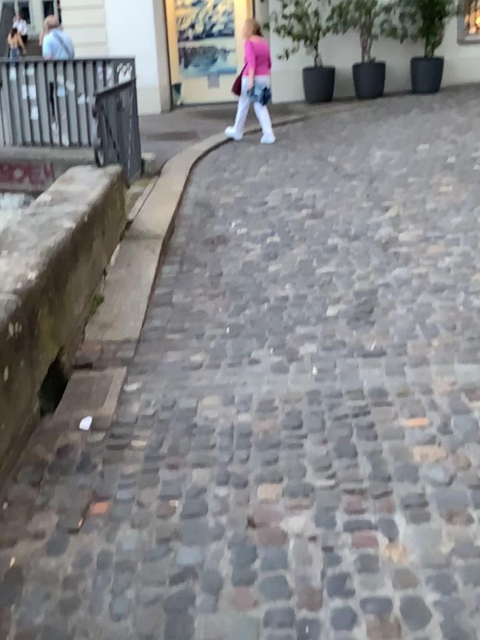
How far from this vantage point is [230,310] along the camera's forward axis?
16.4 ft

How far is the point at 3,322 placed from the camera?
327 cm

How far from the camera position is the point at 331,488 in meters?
3.04

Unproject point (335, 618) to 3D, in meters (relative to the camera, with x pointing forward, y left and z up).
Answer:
(2.40, -0.26, -0.80)

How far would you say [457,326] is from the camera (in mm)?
4456

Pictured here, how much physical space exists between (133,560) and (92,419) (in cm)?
112

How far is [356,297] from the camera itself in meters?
5.00

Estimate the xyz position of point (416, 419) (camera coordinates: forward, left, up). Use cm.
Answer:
(349, -70, -39)

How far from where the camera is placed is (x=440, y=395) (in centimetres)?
369

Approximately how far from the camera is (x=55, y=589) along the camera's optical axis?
8.58 ft

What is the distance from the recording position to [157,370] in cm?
423

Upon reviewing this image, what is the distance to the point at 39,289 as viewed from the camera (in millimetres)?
3934

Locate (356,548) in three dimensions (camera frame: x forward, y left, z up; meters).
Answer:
(2.69, -0.35, -0.69)
